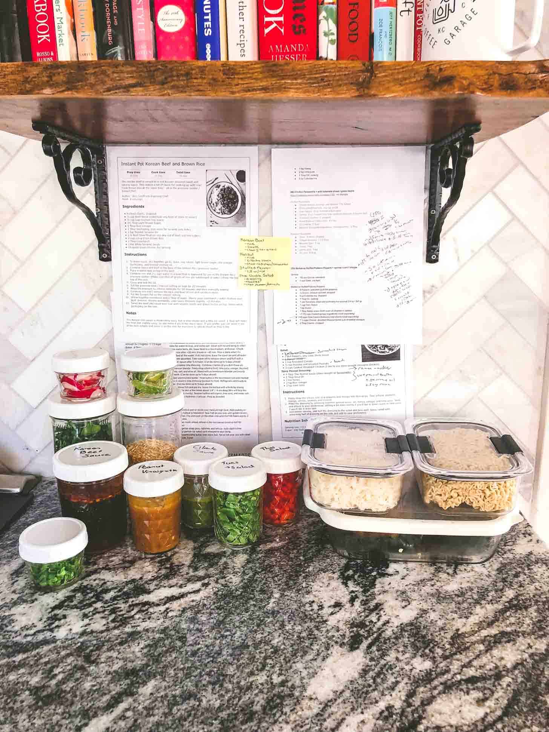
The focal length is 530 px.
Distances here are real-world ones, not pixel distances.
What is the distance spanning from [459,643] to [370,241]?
69 centimetres

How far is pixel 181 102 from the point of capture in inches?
27.3

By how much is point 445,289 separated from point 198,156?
1.78 ft

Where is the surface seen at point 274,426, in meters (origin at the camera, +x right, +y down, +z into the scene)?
(0.00, 0.13, 1.10)

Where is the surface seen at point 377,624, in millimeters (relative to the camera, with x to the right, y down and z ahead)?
(143, 359, 733)

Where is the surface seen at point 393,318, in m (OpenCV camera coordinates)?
(0.24, -0.09, 1.05)

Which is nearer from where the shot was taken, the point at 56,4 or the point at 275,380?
the point at 56,4

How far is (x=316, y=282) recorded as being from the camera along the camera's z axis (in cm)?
104

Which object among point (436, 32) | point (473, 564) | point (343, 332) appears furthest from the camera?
point (343, 332)

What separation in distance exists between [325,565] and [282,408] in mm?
338

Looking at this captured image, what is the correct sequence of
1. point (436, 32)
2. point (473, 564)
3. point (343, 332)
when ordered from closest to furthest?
1. point (436, 32)
2. point (473, 564)
3. point (343, 332)

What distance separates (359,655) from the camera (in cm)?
68

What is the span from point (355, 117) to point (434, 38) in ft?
0.46

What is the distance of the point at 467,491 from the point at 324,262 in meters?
0.50

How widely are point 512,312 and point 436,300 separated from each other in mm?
154

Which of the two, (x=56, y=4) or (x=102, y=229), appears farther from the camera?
(x=102, y=229)

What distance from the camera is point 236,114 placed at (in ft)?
2.50

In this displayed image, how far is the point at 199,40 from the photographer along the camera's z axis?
77cm

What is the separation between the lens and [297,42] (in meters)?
0.77

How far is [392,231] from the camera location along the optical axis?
1.02 meters

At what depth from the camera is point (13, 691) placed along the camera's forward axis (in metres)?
0.63

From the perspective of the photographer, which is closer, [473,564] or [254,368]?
[473,564]

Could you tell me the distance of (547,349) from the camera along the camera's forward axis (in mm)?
1050
